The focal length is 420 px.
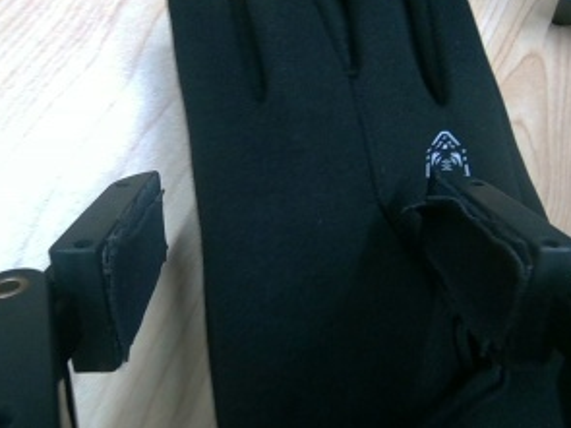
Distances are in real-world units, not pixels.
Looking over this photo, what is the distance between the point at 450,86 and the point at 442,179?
2.50 inches

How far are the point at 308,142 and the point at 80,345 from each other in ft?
0.259

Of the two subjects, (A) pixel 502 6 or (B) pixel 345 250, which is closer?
(B) pixel 345 250

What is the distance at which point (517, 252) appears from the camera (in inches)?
2.85

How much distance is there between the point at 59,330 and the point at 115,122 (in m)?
0.076

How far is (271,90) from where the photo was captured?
12.5cm

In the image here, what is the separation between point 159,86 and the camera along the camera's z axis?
12.9 centimetres

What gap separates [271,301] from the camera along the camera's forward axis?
0.102 m

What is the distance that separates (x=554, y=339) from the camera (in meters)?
0.072

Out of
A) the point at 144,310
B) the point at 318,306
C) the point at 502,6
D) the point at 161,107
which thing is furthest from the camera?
the point at 502,6

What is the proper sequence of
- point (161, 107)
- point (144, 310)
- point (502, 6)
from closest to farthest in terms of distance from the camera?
point (144, 310) < point (161, 107) < point (502, 6)

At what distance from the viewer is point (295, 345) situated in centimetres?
10.0

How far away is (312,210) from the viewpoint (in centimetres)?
11.3

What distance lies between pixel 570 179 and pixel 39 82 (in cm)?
18.0

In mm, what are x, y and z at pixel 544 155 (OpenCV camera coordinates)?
(93, -21, 155)

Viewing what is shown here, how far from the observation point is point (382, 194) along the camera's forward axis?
121 mm

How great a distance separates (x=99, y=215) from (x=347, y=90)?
87mm

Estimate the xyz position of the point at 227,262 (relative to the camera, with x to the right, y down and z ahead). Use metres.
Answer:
(-0.014, 0.012, 0.103)

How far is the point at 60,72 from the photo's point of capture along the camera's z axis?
0.124 meters

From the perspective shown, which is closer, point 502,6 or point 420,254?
point 420,254

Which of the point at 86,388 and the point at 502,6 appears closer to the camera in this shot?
the point at 86,388

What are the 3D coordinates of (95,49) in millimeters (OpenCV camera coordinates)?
(-60, -52, 129)

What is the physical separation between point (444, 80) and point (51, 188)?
0.430ft
